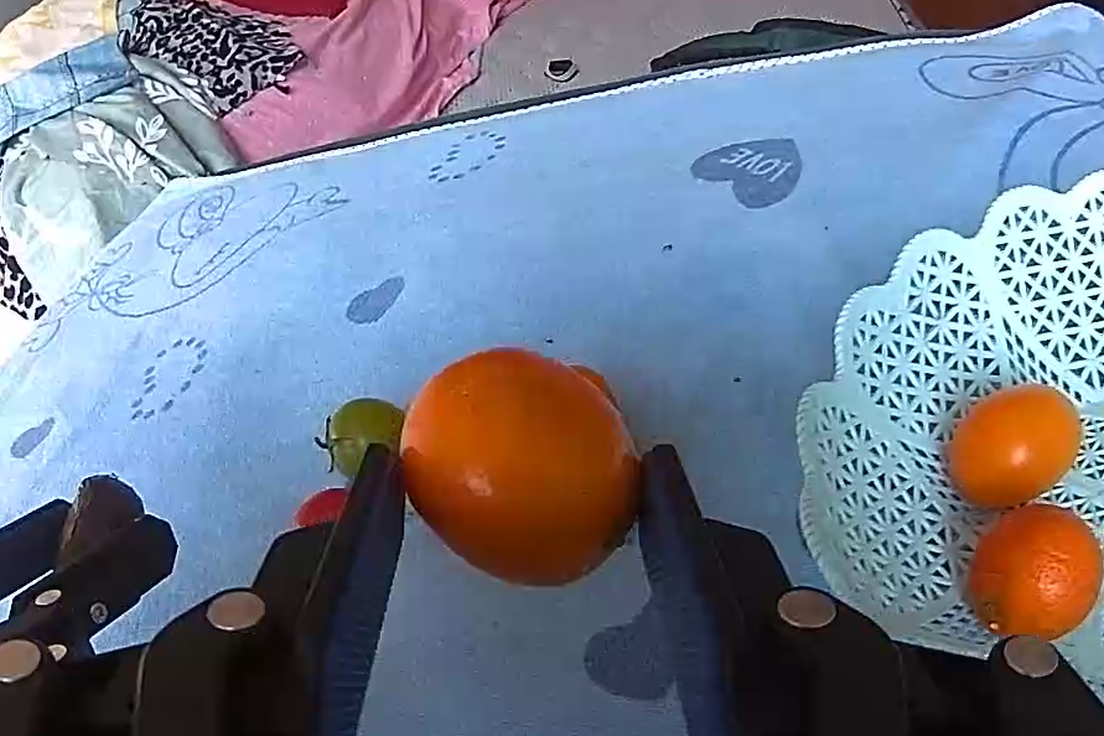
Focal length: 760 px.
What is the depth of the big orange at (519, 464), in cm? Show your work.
True size ≈ 3.6 cm
Opposite edges: (444, 541), (598, 386)
Size in pixels = √((598 − 444)² + (541 − 386)²) = 218 px
Distance from the camera = focal length × true size ÷ size in pixels = 760 × 3.6 ÷ 218 = 12.6 cm
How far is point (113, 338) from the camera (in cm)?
46.1
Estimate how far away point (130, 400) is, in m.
0.40
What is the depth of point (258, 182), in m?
0.63
